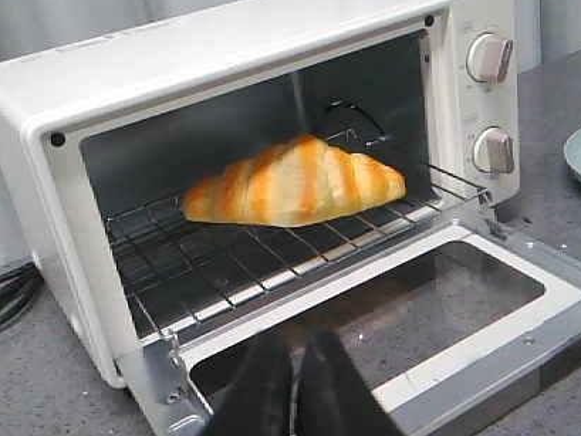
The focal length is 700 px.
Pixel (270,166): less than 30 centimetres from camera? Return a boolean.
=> False
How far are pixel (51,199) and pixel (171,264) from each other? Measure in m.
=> 0.164
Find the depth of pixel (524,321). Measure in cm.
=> 42.3
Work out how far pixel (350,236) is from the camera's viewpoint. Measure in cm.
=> 53.1
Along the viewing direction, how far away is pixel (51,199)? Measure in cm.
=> 38.2
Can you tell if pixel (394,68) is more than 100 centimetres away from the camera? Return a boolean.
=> False
